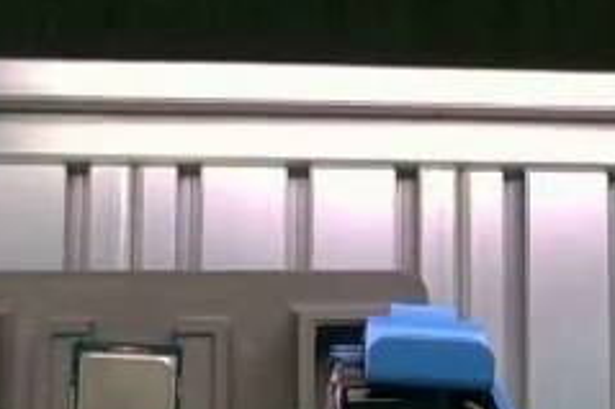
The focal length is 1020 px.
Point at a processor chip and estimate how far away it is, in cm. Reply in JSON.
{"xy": [124, 387], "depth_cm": 34.0}
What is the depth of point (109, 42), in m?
1.165
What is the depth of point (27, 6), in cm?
116.1
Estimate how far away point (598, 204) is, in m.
0.377
